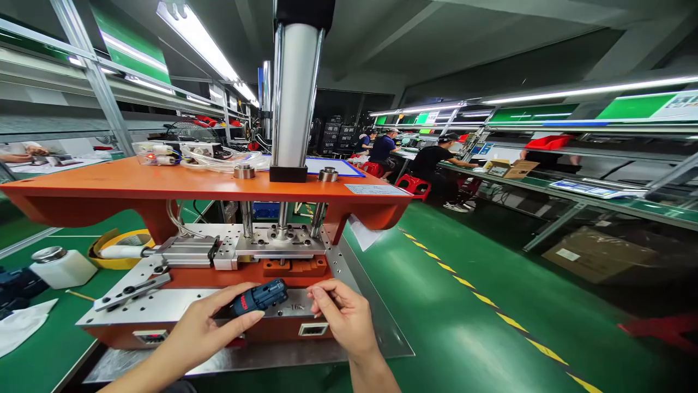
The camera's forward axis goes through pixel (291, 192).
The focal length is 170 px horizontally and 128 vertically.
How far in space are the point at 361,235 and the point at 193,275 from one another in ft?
1.08

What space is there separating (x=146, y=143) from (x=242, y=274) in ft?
1.12

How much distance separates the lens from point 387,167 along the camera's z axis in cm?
314.2

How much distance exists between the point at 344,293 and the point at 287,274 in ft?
0.37

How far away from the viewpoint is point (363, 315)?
0.756 ft

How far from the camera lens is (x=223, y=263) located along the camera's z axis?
0.31 m

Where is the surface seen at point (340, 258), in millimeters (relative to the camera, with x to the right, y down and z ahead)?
(113, 204, 401)

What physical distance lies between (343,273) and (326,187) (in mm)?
261

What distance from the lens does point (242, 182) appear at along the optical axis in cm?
24.5

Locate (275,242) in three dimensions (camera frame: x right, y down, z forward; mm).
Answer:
(-28, 115, 302)

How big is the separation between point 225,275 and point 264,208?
1263 millimetres

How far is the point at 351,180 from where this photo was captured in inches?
10.36

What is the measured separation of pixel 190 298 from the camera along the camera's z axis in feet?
0.96

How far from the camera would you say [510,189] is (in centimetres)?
263.9

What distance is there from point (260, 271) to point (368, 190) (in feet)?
0.97

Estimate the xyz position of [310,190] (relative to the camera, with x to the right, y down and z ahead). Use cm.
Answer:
(2.9, -0.4, 25.9)

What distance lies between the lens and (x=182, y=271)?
32.6 centimetres

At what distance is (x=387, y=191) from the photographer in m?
0.22
